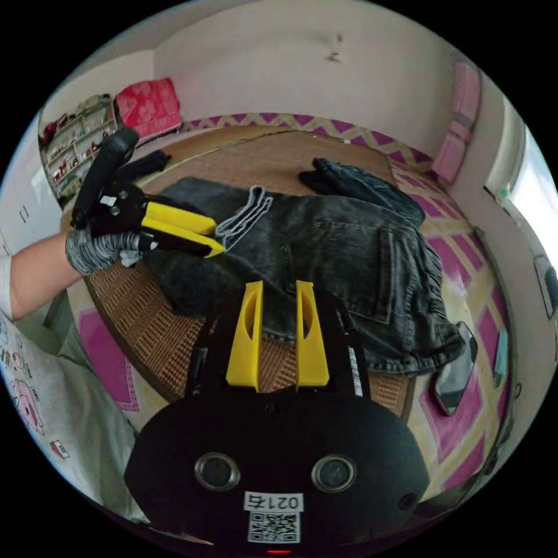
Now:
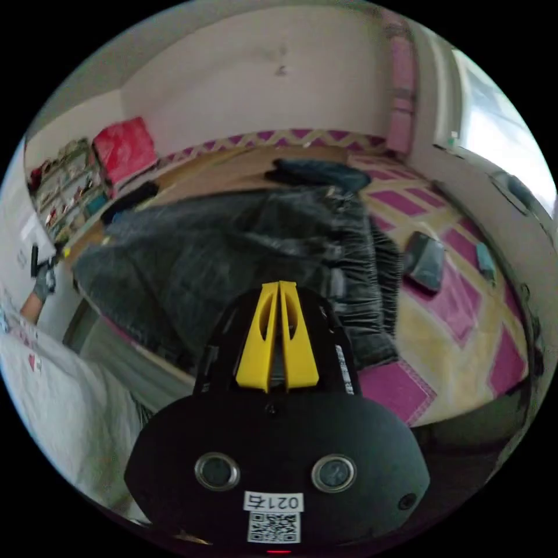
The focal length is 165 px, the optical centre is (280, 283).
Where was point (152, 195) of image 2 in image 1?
[158, 170]
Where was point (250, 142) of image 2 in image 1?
[284, 122]
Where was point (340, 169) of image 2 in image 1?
[395, 193]
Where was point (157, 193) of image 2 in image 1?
[165, 167]
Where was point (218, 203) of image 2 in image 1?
[234, 203]
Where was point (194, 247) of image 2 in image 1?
[188, 288]
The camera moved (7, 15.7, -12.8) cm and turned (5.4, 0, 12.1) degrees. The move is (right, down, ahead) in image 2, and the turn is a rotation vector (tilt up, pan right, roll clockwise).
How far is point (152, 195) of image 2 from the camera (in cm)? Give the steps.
Same point in image 1: (158, 170)
Lens distortion: too large to triangulate
Depth by eye ≈ 79.1 cm
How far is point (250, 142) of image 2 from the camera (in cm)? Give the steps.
Same point in image 1: (284, 122)
Lens distortion: too large to triangulate
Depth by eye ≈ 181.1 cm
